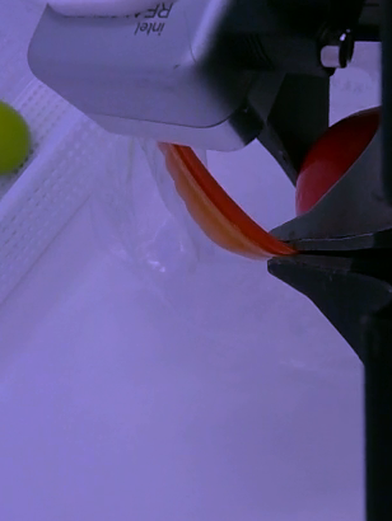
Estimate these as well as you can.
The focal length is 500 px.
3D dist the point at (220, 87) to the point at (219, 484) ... 343 millimeters
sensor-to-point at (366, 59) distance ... 431 millimeters
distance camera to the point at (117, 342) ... 434 millimeters
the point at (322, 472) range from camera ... 334 millimeters
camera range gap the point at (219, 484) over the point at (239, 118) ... 280 millimeters
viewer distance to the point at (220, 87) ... 73 millimeters
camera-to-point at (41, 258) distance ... 503 millimeters
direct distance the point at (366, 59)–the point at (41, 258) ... 360 millimeters
